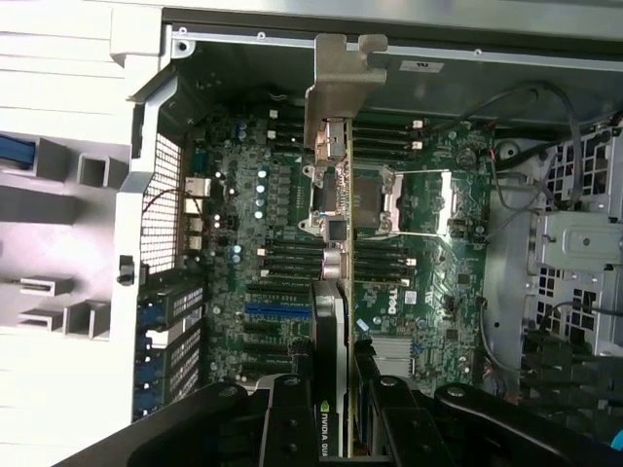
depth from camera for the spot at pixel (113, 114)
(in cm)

40.8

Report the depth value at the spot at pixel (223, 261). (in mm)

391

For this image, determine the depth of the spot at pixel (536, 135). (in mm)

403

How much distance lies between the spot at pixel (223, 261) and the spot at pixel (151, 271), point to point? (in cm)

9.7

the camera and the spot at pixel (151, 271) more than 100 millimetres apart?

Yes

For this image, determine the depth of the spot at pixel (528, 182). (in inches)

15.9

